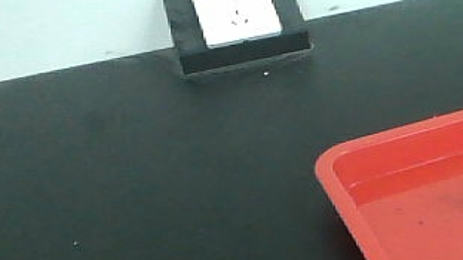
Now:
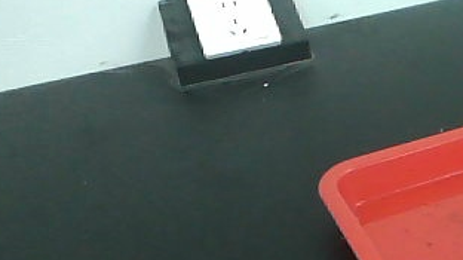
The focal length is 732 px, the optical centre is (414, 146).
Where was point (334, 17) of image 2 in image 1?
[334, 8]
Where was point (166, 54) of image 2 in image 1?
[170, 43]
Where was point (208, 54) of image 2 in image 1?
[210, 43]
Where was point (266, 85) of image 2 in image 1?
[266, 74]
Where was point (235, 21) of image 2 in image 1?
[236, 12]
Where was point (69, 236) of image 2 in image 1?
[76, 215]
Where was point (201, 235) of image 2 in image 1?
[202, 214]
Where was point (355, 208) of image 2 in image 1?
[350, 189]
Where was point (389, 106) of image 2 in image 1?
[385, 93]
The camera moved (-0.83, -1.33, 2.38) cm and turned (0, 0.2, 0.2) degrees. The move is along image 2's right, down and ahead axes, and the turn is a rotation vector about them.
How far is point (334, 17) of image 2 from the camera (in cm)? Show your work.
In image 1: (334, 8)
Lens distortion: small
With the camera's turn undone = (334, 8) rotated by (0, -0.2, -0.2) degrees = (331, 8)
Disparity in y = 8 - 17 = -9 px, too small to triangulate
Depth: about 93.0 cm
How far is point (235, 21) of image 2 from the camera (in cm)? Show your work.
In image 1: (236, 12)
Lens distortion: small
With the camera's turn undone = (236, 12) rotated by (0, -0.2, -0.2) degrees = (233, 13)
Disparity in y = 13 - 21 = -8 px, too small to triangulate
Depth: about 82.3 cm
